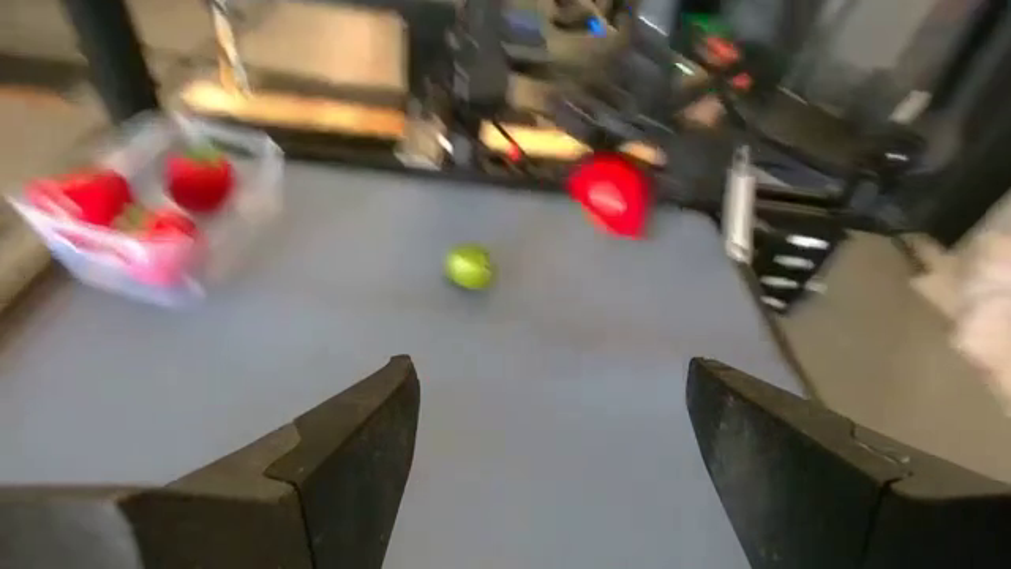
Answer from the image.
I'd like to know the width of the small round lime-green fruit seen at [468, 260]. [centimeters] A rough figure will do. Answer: 5 cm
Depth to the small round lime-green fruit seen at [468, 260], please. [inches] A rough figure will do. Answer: 21 in
